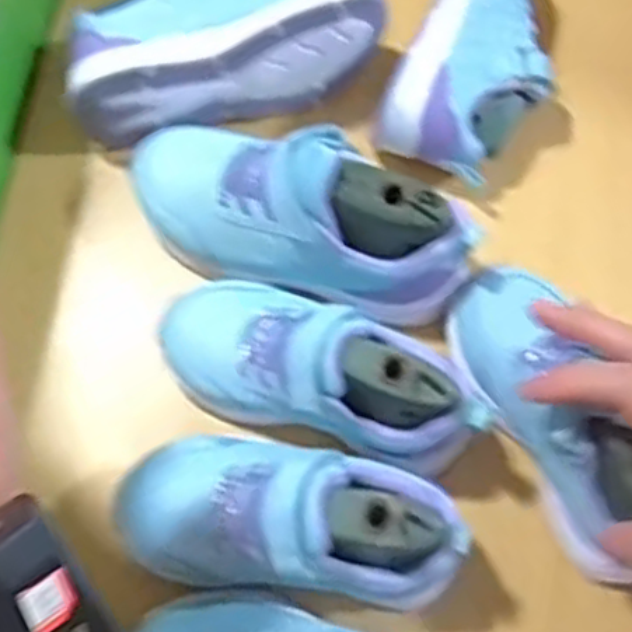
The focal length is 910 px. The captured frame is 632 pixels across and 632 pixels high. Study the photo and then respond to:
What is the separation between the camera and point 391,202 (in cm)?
44.7

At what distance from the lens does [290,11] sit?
0.492 m

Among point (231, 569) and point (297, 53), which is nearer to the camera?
point (231, 569)

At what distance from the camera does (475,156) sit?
50.9cm

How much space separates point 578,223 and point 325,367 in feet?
0.660

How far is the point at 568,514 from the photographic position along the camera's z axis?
46.5 centimetres

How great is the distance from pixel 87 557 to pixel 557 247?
30.6 centimetres

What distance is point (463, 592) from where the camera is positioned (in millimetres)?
472

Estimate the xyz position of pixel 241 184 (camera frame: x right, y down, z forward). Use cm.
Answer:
(-3.9, -7.0, 47.6)

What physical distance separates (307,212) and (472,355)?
0.116 meters

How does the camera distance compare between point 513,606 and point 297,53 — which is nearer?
point 513,606

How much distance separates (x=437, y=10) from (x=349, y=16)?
2.07 inches

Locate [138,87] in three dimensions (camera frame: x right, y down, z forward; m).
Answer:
(-0.100, -0.129, 0.501)

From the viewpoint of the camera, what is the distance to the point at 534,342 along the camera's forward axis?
1.501ft

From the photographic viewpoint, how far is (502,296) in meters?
0.475

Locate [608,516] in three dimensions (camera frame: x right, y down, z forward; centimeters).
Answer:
(13.5, 9.1, 43.3)

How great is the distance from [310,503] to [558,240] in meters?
0.230

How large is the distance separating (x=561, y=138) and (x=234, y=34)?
214mm

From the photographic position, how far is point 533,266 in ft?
1.726

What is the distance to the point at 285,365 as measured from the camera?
443 mm
